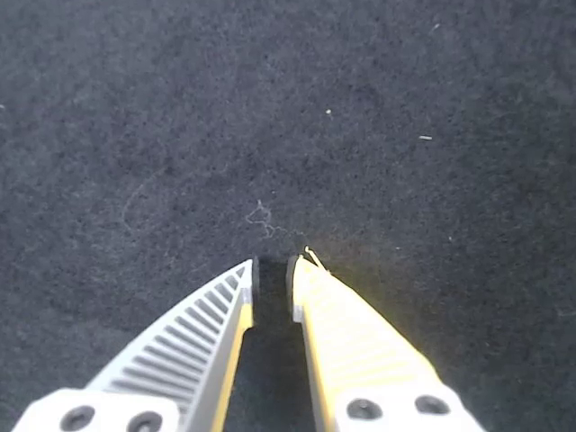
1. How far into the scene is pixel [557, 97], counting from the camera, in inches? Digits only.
4.6
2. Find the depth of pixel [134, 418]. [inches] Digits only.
2.7
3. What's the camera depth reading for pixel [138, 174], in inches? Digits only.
4.8
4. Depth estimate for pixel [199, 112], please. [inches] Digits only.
4.7
